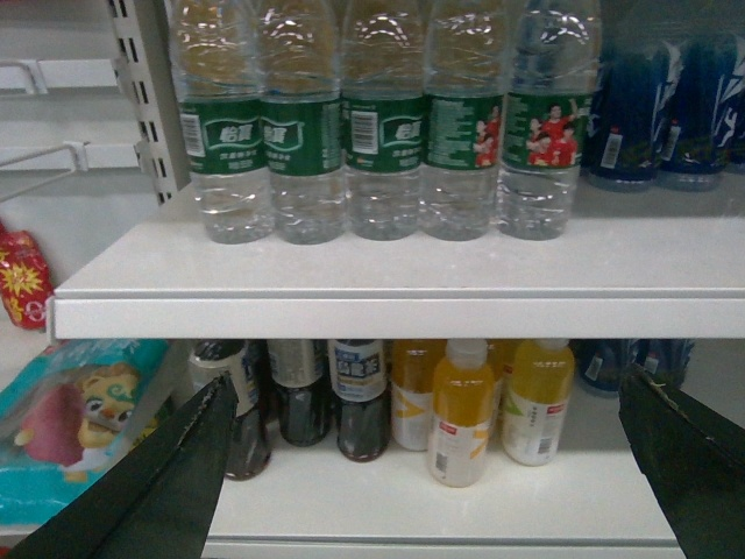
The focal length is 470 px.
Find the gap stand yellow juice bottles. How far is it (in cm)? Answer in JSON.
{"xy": [462, 408], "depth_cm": 47.1}
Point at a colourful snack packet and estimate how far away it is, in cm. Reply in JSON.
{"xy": [70, 420], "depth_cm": 49.3}
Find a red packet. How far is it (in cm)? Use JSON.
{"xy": [21, 281], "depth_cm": 69.7}
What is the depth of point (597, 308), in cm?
32.9
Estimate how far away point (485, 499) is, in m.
0.519
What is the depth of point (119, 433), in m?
0.497
